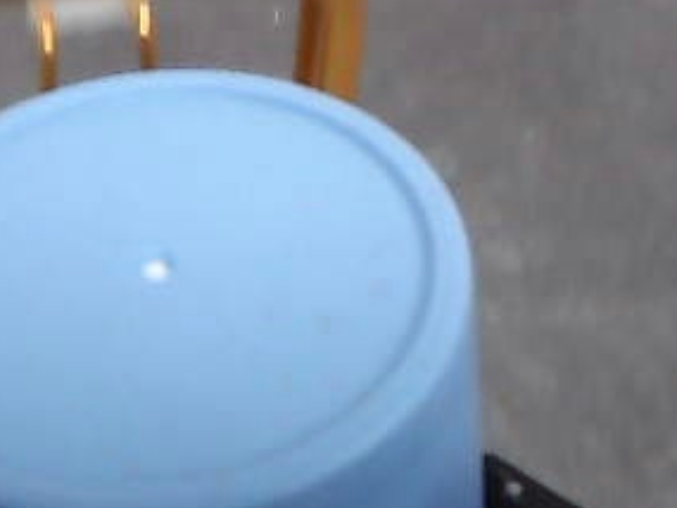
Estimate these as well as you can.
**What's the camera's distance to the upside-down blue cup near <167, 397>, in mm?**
84 millimetres.

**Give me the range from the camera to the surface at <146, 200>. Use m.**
0.099 metres.

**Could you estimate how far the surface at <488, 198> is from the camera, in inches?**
16.6 inches.

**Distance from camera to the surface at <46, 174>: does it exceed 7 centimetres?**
Yes.

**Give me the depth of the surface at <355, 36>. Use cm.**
18.8 centimetres.

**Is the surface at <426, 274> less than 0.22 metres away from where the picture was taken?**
Yes.

